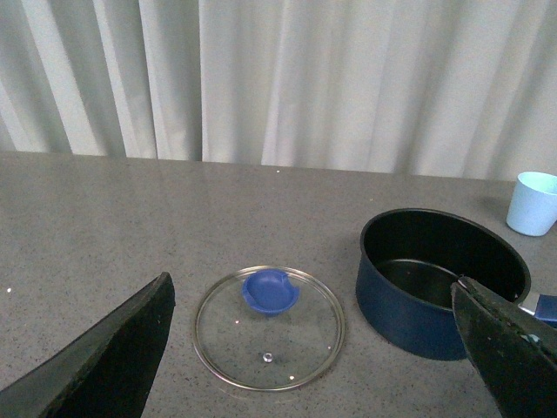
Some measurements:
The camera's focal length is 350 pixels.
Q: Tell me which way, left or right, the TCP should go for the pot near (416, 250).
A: Pretty sure it's right.
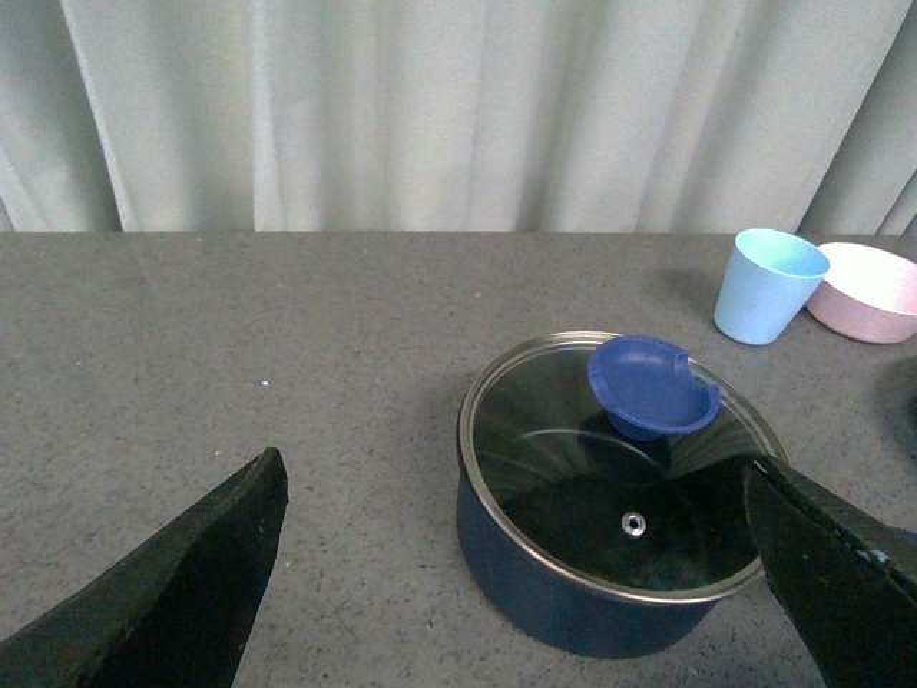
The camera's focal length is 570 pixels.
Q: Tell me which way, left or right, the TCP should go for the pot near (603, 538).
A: Pretty sure it's right.
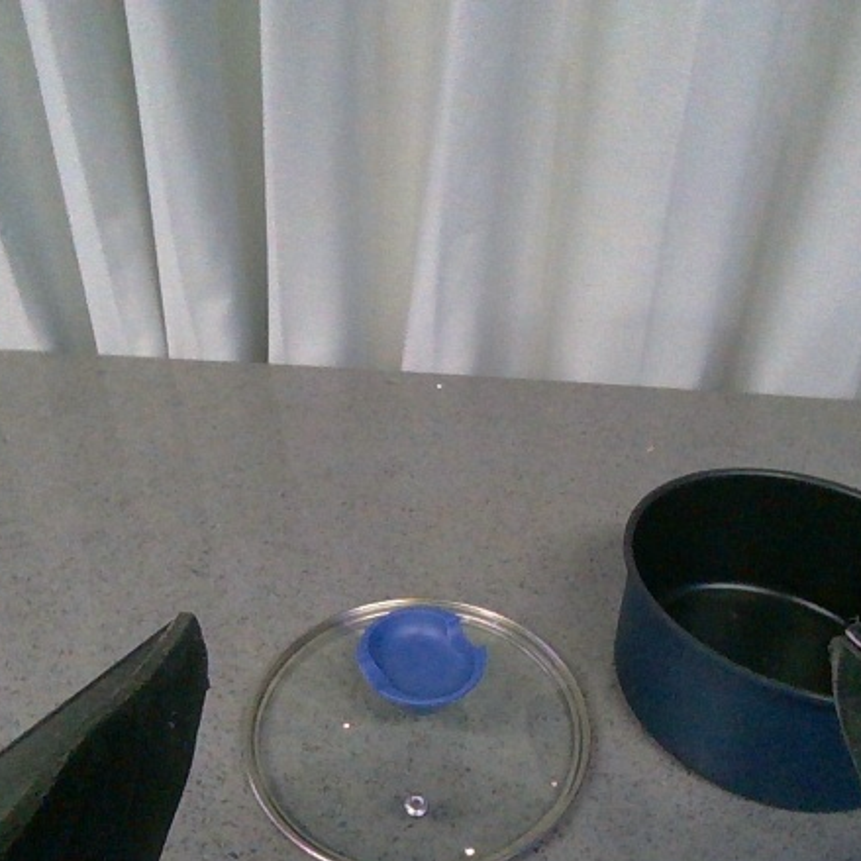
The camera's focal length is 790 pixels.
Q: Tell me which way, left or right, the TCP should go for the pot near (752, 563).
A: Pretty sure it's right.
